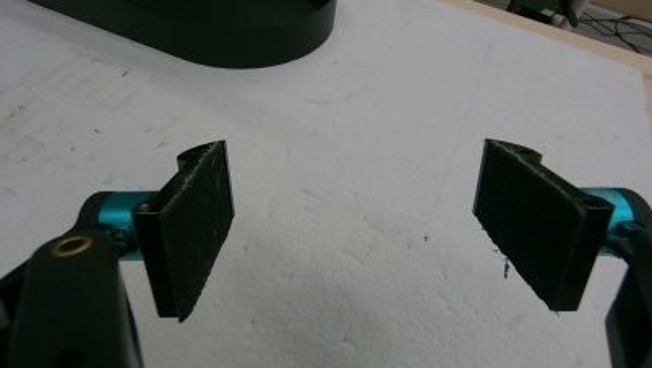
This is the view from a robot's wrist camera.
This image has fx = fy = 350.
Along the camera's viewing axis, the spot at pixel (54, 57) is 9 inches out.
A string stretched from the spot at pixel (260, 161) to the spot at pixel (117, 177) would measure 3 inches.
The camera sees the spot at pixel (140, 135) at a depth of 8 inches.
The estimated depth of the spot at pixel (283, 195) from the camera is 7 inches.
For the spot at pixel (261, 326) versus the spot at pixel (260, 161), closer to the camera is the spot at pixel (261, 326).
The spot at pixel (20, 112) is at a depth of 8 inches.
